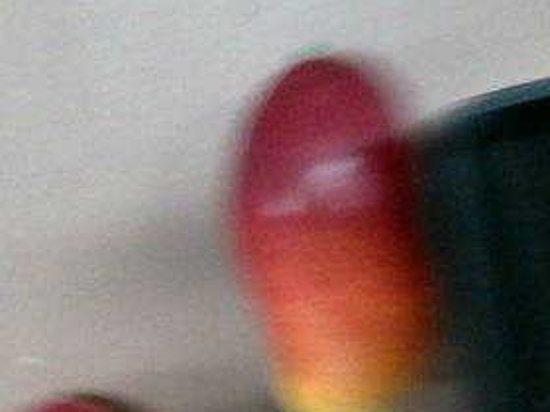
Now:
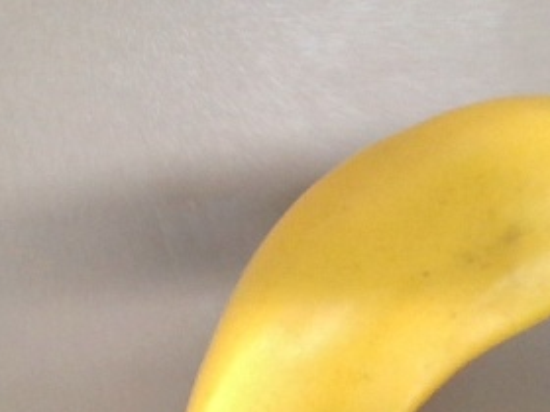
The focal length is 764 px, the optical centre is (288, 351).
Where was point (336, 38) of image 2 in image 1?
out of view
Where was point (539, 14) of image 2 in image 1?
out of view
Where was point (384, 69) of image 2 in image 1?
out of view
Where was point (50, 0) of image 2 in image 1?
out of view
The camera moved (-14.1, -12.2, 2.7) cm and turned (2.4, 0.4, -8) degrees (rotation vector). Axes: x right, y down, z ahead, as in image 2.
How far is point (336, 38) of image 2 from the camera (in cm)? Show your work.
Match in image 1: out of view, so can't triangulate
Depth ~ 20.3 cm
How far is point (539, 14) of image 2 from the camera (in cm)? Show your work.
Match in image 1: out of view, so can't triangulate
Depth ~ 19.9 cm
